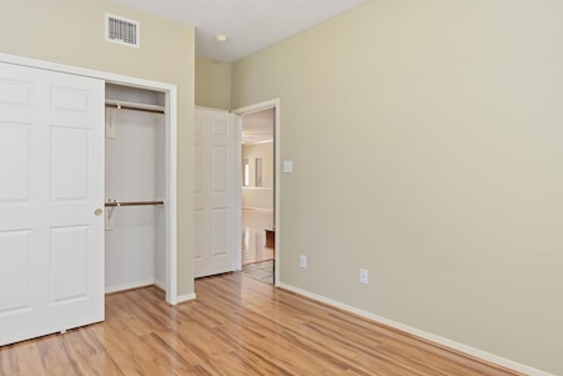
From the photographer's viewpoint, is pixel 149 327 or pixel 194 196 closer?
pixel 149 327

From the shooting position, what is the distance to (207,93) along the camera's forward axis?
14.6 ft

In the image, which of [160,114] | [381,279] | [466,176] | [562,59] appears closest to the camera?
[562,59]

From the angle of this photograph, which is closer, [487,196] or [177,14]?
[487,196]

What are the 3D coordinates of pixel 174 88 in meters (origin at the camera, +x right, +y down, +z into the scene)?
(-1.06, -0.97, 3.33)

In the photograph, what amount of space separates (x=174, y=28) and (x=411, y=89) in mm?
2274

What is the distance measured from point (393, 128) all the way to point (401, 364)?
5.88 feet

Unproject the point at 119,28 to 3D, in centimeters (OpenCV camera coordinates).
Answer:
(-145, -142, 301)

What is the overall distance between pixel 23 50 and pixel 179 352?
2.52m

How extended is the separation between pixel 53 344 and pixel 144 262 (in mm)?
1387

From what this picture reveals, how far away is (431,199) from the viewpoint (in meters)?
2.77

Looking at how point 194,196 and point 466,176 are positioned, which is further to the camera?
point 194,196

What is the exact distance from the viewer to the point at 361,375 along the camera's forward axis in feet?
7.33

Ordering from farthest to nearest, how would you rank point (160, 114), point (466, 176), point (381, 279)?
point (160, 114), point (381, 279), point (466, 176)

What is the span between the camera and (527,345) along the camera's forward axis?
2314mm

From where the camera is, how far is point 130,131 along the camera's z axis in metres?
3.67

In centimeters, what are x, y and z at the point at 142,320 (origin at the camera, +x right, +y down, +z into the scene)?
(-121, 115, 293)

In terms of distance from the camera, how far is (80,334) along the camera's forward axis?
265 centimetres

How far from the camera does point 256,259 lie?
17.6 ft

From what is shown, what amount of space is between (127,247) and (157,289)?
22.2 inches

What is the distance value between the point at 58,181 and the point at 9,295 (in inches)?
35.6

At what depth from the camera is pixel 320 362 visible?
7.76 ft

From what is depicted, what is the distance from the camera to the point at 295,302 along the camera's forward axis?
11.5ft
